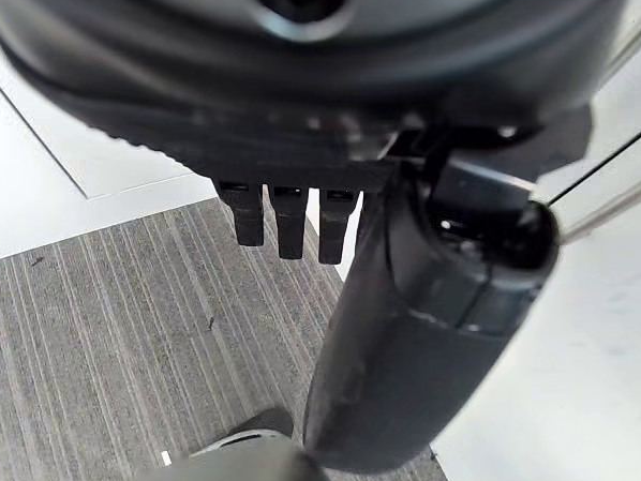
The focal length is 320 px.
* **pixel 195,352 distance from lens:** 0.600 metres
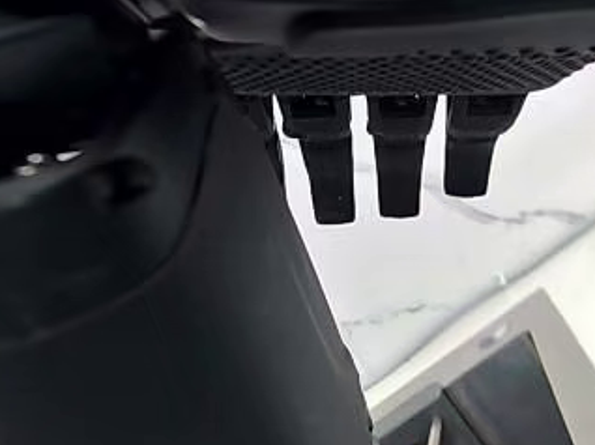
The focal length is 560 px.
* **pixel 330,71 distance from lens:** 0.085 metres
